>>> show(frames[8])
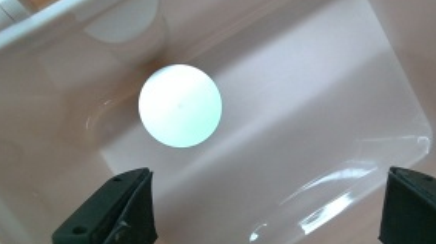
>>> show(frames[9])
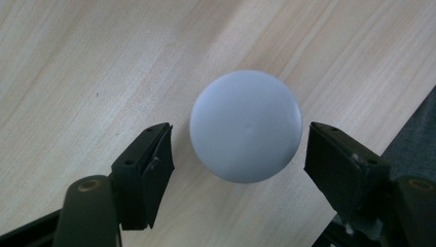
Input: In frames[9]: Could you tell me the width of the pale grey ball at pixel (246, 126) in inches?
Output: around 1.7 inches
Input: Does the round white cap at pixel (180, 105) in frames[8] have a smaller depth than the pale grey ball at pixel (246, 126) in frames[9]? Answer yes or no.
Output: no
